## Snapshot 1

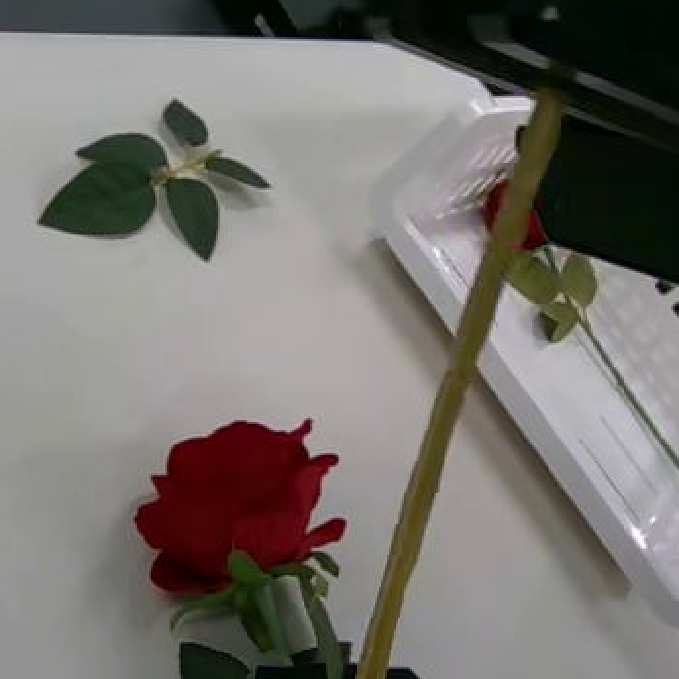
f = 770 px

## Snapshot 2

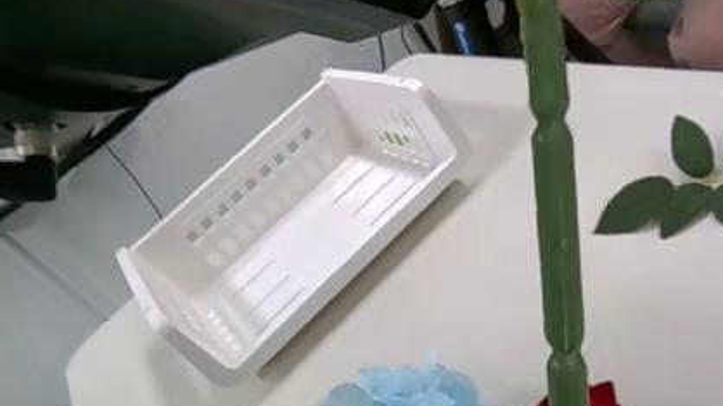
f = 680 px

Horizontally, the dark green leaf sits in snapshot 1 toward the left.
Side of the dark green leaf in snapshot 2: right.
